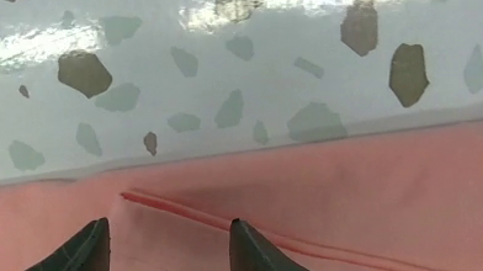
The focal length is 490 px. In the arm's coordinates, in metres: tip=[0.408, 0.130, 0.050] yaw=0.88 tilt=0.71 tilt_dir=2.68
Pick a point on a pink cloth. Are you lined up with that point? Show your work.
Pink cloth: at (431, 223)
Where the gripper would land if lowered straight down: (184, 208)
Gap right in the picture ≈ 0.085 m
Gap up in the picture ≈ -0.001 m
Picture right, in the arm's axes = (cos(yaw), sin(yaw)) = (cos(0.88), sin(0.88)) = (0.637, 0.771)
Picture up, in the arm's axes = (-sin(yaw), cos(yaw)) = (-0.771, 0.637)
Move = gap right × picture right + gap up × picture up = 0.085 × (0.637, 0.771) + (-0.001) × (-0.771, 0.637) = (0.055, 0.065) m
Goal = tip + move = (0.408, 0.130) + (0.055, 0.065) = (0.463, 0.195) m
Distance to move = √(0.055² + 0.065²) = 0.085 m
Lined up (within 0.02 m)? 0.085 ≥ 0.02, so no
